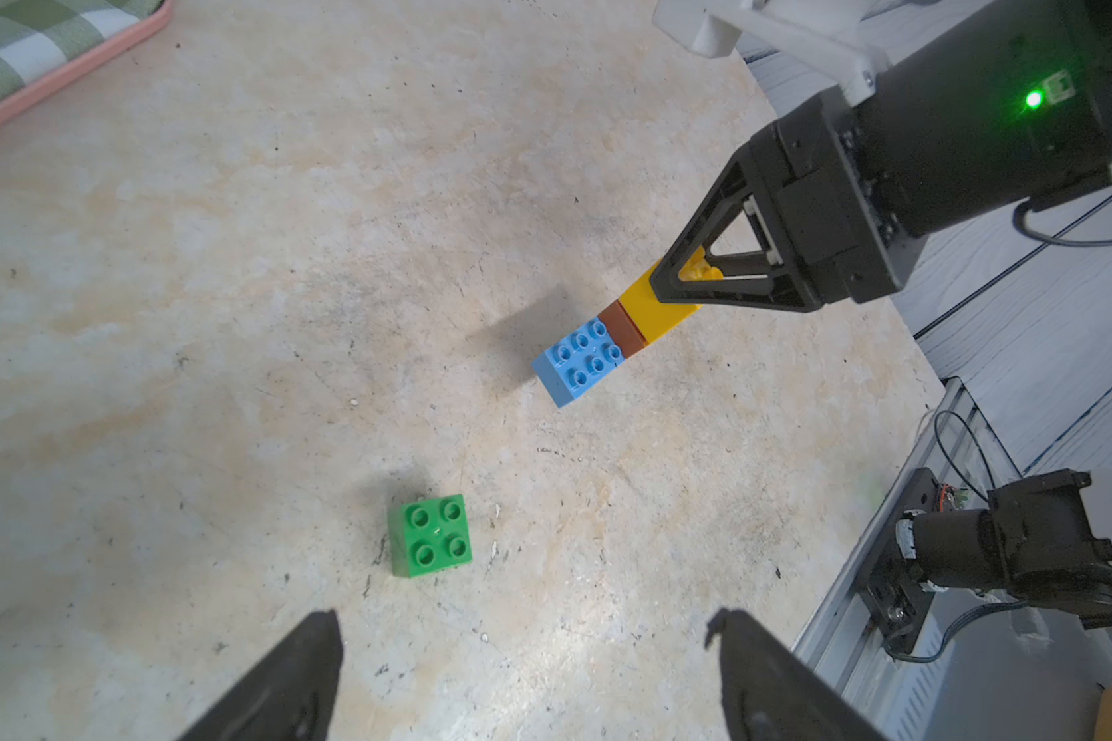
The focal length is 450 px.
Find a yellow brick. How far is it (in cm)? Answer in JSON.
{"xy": [656, 318], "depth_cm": 25.8}
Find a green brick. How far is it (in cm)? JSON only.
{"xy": [426, 525], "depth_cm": 20.9}
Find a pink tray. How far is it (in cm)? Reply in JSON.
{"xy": [71, 71], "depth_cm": 23.1}
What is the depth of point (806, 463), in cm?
41.2
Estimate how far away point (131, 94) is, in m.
0.25
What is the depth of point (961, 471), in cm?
52.7
